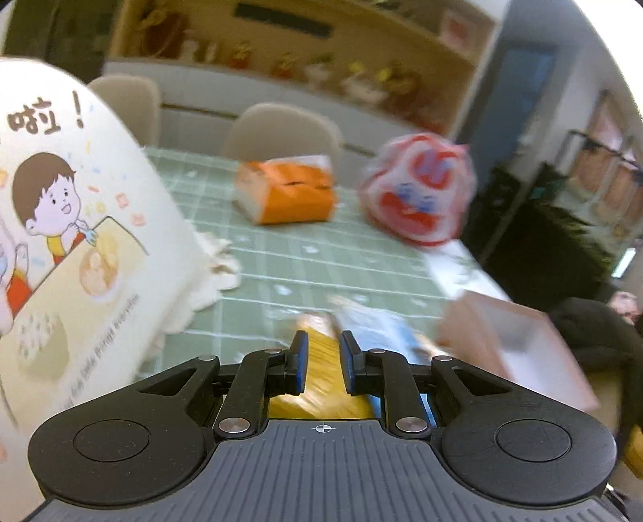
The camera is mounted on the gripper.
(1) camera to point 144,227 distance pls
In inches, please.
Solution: 8.2 inches.
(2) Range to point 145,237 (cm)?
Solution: 20.9 centimetres.
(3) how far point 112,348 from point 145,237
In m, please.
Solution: 0.092 metres.
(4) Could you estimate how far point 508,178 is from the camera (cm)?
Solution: 192.3 centimetres.
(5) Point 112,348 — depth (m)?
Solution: 0.157 metres.
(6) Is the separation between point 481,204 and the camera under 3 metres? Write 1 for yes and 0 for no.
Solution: 1
